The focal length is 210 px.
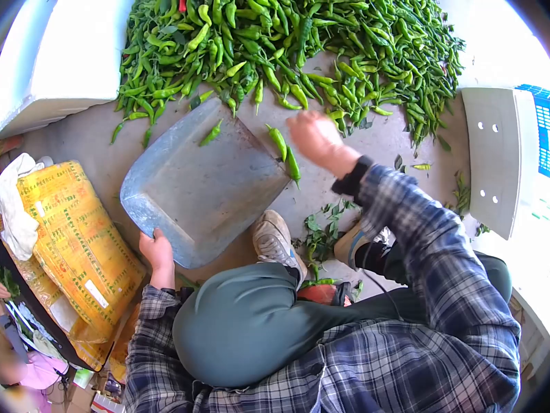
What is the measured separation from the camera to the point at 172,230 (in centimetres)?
49.4

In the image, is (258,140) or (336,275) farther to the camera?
(336,275)

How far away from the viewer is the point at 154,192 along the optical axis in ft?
1.65

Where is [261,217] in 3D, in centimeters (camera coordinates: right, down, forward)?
(-3.2, 2.6, 51.6)

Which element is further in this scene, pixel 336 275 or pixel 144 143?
pixel 336 275

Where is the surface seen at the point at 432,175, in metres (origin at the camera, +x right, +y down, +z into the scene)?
(0.519, -0.109, 0.547)

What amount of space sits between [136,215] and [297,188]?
395 mm

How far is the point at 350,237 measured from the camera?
22.15 inches

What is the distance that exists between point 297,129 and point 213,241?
0.33m

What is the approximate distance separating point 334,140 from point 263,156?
0.19 meters

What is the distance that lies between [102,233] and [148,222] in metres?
0.19

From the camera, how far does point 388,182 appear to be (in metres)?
0.28

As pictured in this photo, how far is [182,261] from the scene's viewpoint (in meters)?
0.44

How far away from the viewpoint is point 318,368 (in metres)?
0.15

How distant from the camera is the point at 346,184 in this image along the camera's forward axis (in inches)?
13.58

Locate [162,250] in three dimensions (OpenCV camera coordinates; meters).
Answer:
(-0.231, 0.090, 0.381)

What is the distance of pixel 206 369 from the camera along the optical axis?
14.5cm

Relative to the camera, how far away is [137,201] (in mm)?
440

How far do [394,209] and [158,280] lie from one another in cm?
43.3

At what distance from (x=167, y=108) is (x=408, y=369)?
0.61 metres
